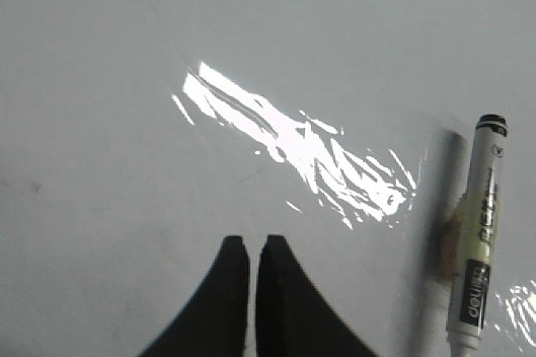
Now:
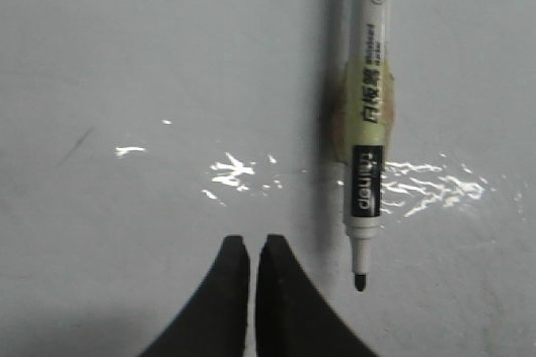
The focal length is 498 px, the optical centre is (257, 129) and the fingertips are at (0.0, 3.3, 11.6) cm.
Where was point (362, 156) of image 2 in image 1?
[475, 270]
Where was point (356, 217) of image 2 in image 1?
[464, 322]
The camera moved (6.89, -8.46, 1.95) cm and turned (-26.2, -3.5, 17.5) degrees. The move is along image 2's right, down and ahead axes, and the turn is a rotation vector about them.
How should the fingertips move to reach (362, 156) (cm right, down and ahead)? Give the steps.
Same point in image 1: (475, 270)
Lens distortion: small
Corrected for the turn = (475, 270) rotated by (26.2, 3.5, -17.5) degrees = (512, -38)
Parallax in y = -38 − 156 = -194 px
Pixels from centre = -38 − 129 = -167 px
Depth = (focal length × move down − pixels from centre × move ahead) ÷ parallax = (498 × (-8.46) − (-167) × 1.95) ÷ (-194) = (-4213.08 − (-325.65)) ÷ (-194) = -3887.43 ÷ (-194) = 20.0 cm
Right of the camera = (x − centre x) × depth ÷ focal length = (362 − 257) × 20.0 ÷ 498 = 4.2 cm
Down from the camera = (y − centre y) × depth ÷ focal length = (156 − 129) × 20.0 ÷ 498 = 1.1 cm
From the fingertips = (right, down, depth) − fingertips = (4.2, 1.1, 20.0) − (0.0, 3.3, 11.6) = (4.2, -2.2, 8.4) cm
Between the fingers? no
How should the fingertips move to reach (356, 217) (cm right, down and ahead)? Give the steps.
Same point in image 1: (464, 322)
Lens distortion: small
Corrected for the turn = (464, 322) rotated by (26.2, 3.5, -17.5) degrees = (506, 16)
Parallax in y = 16 − 217 = -201 px
Pixels from centre = 16 − 129 = -113 px
Depth = (focal length × move down − pixels from centre × move ahead) ÷ parallax = (498 × (-8.46) − (-113) × 1.95) ÷ (-201) = (-4213.08 − (-220.35)) ÷ (-201) = -3992.73 ÷ (-201) = 19.9 cm
Right of the camera = (x − centre x) × depth ÷ focal length = (356 − 257) × 19.9 ÷ 498 = 4.0 cm
Down from the camera = (y − centre y) × depth ÷ focal length = (217 − 129) × 19.9 ÷ 498 = 3.5 cm
From the fingertips = (right, down, depth) − fingertips = (4.0, 3.5, 19.9) − (0.0, 3.3, 11.6) = (4.0, 0.2, 8.3) cm
Between the fingers? no
